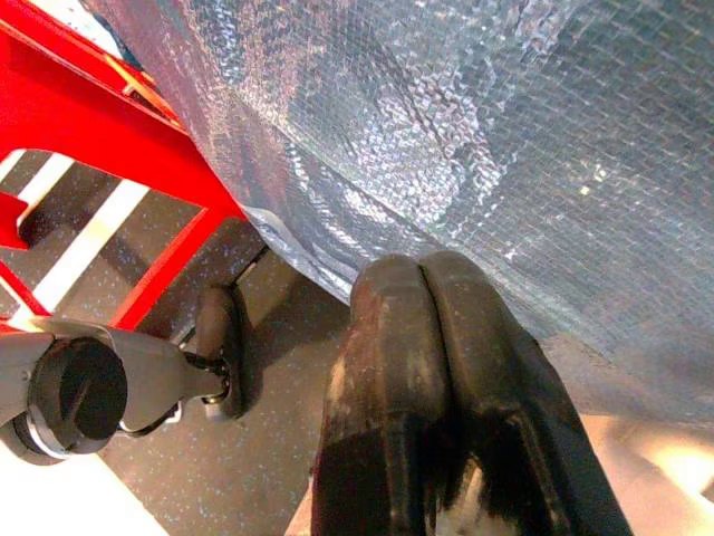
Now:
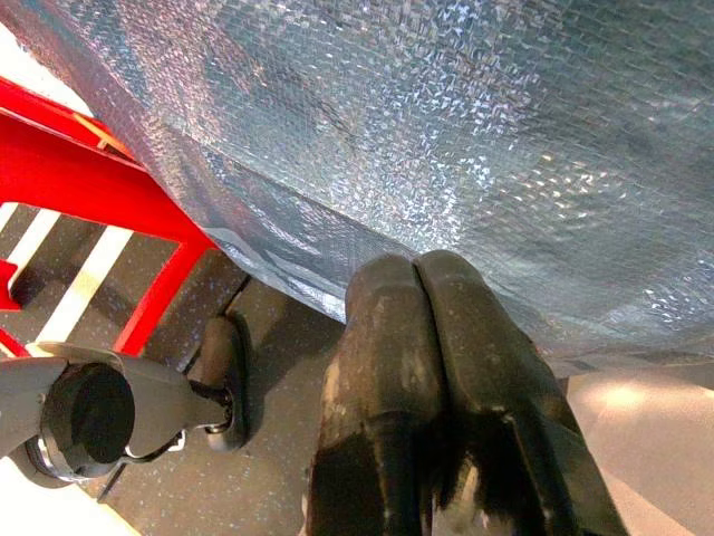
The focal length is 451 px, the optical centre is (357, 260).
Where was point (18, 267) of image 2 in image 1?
[28, 205]
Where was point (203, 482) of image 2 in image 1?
[195, 447]
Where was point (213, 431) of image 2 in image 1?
[210, 401]
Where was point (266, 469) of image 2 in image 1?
[259, 443]
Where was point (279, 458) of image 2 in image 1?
[273, 434]
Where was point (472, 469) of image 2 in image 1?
on the gripper
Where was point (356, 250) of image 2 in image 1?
hidden
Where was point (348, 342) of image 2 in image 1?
on the gripper
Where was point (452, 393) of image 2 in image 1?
on the gripper
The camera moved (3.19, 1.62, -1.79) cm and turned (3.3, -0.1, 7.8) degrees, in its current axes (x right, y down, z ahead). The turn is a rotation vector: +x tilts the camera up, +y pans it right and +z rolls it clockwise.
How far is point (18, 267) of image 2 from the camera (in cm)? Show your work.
Same point in image 1: (28, 205)
Lens distortion: small
Corrected for the turn = (28, 205) rotated by (-3.3, 0.1, -7.8) degrees = (27, 276)
Shift in x = 27 - 18 = 9 px, too small to triangulate
Depth by eye ≈ 82.2 cm
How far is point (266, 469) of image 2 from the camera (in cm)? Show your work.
Same point in image 1: (259, 443)
Lens distortion: small
Corrected for the turn = (259, 443) rotated by (-3.3, 0.1, -7.8) degrees = (285, 486)
Shift in x = 285 - 266 = 19 px
Pixels from centre = 285 - 357 = -72 px
Depth = (focal length · move right - pixels from centre · move ahead) / shift = (451 · 3.19 - (-72) · (-1.79)) / 19 = (1438.69 - 128.88) / 19 = 1309.81 / 19 = 68.9 cm
